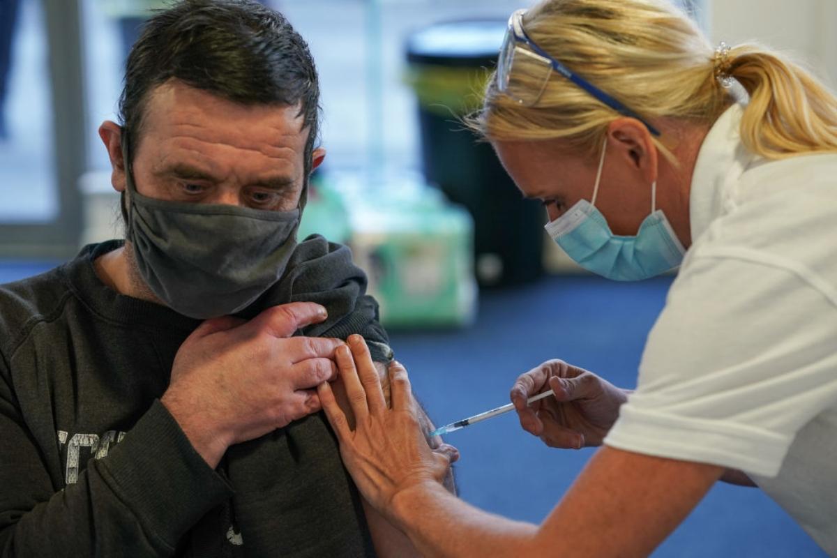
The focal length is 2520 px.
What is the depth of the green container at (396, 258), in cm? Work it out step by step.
Edges: (399, 178), (399, 328)
Actual size: about 28.0 cm
Size in the image = 328 - 178 = 150 px
Distance = focal length * actual size / size in the image = 2520 * 28.0 / 150 = 470.4 cm
